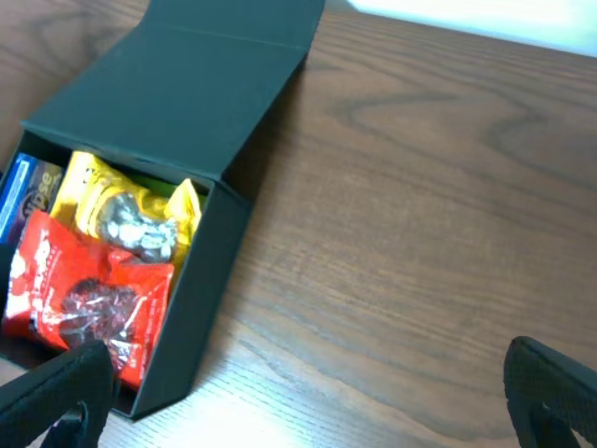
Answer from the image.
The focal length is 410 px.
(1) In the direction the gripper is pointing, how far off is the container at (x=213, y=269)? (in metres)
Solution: 0.219 meters
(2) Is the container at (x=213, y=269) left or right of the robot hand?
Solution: left
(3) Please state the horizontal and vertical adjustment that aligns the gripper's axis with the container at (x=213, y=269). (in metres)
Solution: left 0.076 meters and down 0.105 meters
